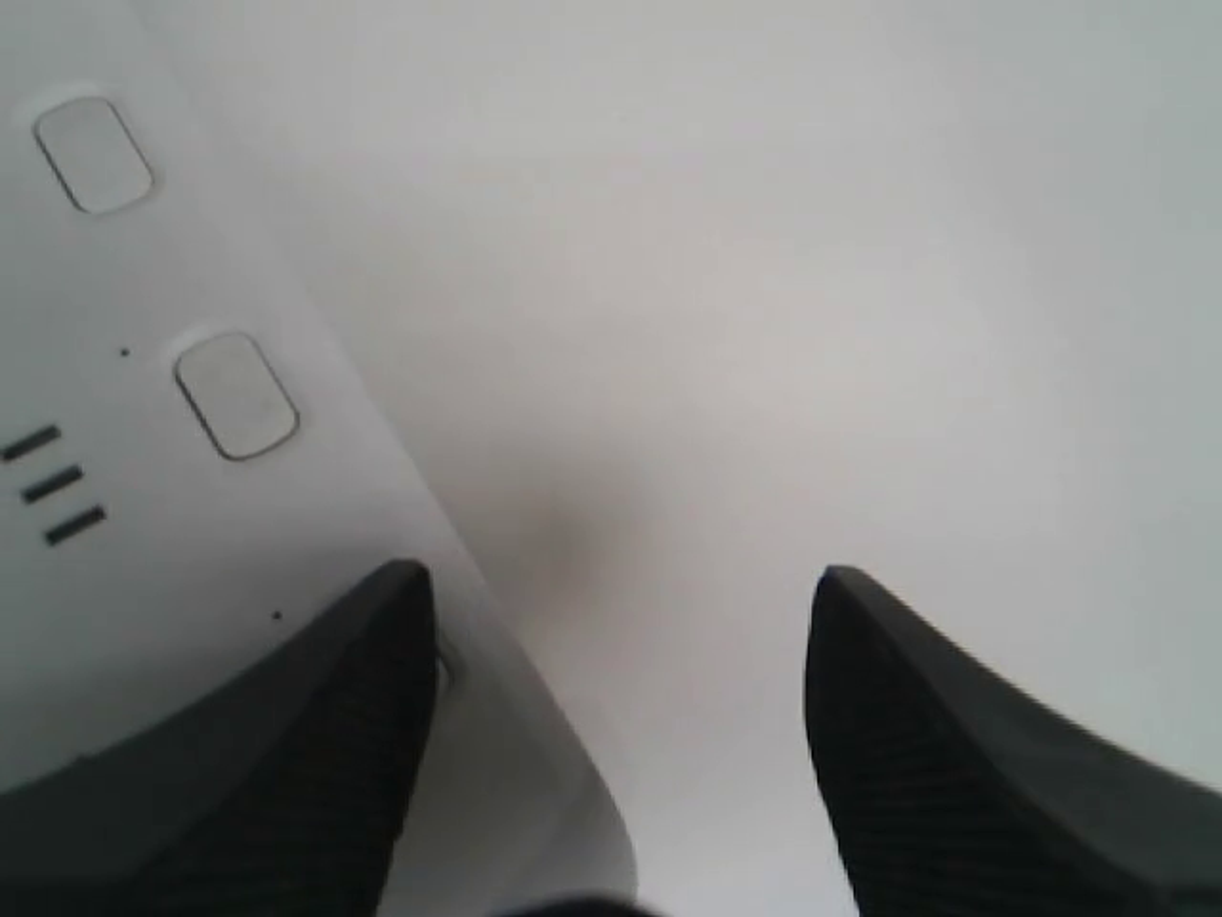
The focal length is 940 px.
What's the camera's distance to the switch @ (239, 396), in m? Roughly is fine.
0.12
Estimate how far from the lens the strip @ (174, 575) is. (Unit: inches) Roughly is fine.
5
